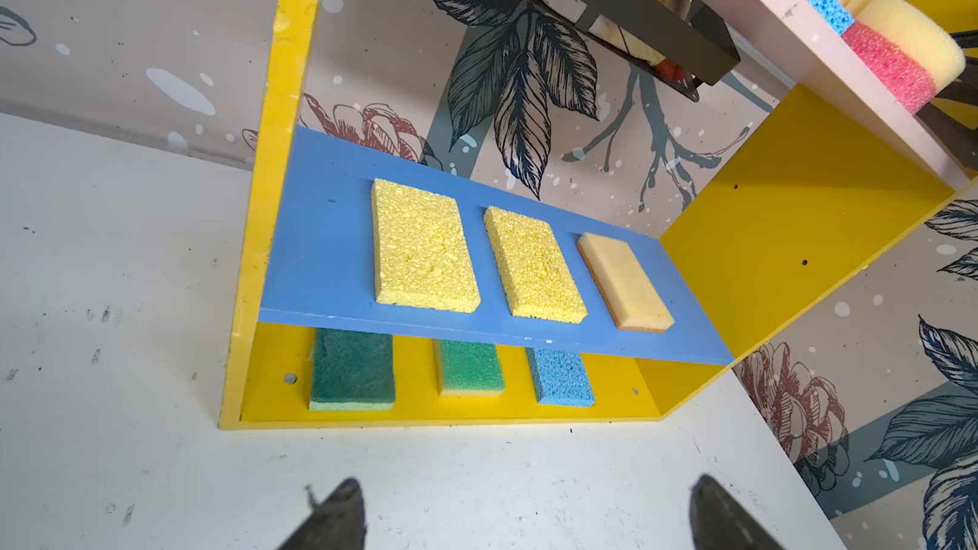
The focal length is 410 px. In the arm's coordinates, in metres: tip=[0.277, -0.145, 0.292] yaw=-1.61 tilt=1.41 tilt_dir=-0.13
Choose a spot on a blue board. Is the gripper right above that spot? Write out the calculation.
Blue board: at (317, 260)
Spot straight below the gripper: below the picture
Offset right in the picture: about -0.091 m
Offset up in the picture: about 0.182 m
Picture right, in the arm's axes = (cos(yaw), sin(yaw)) = (cos(-1.61), sin(-1.61)) = (-0.039, -0.999)
Picture up, in the arm's axes = (-sin(yaw), cos(yaw)) = (0.999, -0.039)
Move = offset right * picture right + offset up * picture up = -0.091 * (-0.039, -0.999) + 0.182 * (0.999, -0.039) = (0.185, 0.084) m
New position = tip + move = (0.277, -0.145) + (0.185, 0.084) = (0.462, -0.061) m
Distance to move = sqrt(0.185^2 + 0.084^2) = 0.203 m
Lined up (within 0.02 m)? 0.203 >= 0.02, so no
